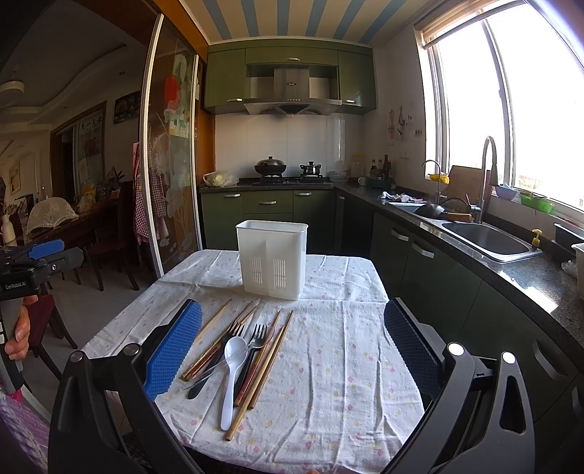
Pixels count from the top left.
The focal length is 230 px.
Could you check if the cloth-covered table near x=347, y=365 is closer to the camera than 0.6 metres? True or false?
True

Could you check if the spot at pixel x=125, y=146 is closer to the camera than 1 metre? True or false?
False

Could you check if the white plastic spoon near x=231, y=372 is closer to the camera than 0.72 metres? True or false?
True

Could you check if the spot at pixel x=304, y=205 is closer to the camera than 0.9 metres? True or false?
False

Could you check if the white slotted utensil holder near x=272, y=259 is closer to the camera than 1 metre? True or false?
True

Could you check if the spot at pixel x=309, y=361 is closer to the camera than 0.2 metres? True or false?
False

